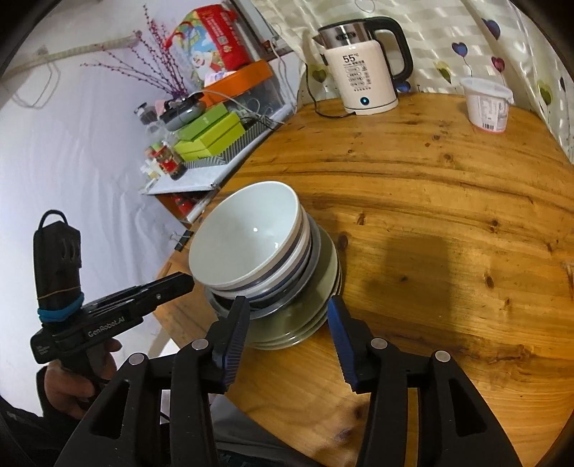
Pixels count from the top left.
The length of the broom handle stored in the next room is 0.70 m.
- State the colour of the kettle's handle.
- Black.
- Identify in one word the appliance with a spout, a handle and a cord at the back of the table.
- Kettle
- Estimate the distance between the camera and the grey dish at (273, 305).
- approximately 17.0 centimetres
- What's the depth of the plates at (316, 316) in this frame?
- approximately 18.5 centimetres
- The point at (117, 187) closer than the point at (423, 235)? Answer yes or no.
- no
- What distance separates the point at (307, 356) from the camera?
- approximately 19.2 centimetres
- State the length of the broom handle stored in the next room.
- The broom handle is 0.70 m long.
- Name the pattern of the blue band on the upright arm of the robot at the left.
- No pattern; it's plain blue.
